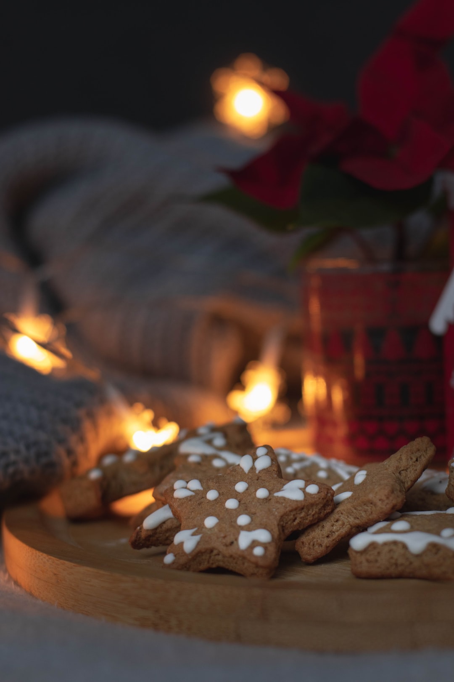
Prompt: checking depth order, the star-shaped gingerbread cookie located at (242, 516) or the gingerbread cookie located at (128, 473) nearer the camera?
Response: The star-shaped gingerbread cookie

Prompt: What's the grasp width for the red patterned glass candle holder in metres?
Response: About 0.088 metres

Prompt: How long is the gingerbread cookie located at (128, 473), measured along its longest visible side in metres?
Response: About 0.081 metres

